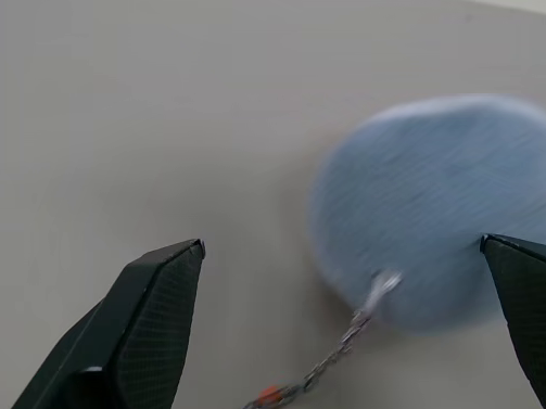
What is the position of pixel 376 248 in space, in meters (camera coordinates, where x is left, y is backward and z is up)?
(-0.025, -0.104, -0.011)

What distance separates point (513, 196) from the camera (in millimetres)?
101

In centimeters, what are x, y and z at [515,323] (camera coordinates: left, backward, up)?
(-5.1, -8.6, -2.5)

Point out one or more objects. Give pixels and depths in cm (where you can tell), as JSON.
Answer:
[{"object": "thin metal chain", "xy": [302, 383]}, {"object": "small light-blue plush charm", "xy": [454, 209], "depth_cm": 10.1}]

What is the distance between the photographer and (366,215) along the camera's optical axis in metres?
0.105

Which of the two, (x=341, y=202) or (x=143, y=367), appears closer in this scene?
(x=143, y=367)

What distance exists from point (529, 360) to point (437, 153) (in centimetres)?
5.0

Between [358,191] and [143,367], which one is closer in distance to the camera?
[143,367]

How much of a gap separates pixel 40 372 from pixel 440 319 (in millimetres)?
85

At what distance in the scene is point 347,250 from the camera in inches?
4.18

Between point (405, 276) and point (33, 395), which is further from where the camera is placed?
point (405, 276)

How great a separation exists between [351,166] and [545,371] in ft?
0.196

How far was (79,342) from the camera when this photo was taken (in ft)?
0.208

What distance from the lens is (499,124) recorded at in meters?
0.102

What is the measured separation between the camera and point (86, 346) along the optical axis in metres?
0.062

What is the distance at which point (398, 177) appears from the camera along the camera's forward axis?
0.104 metres

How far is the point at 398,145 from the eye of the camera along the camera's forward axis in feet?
0.340

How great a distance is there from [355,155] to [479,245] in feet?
0.122
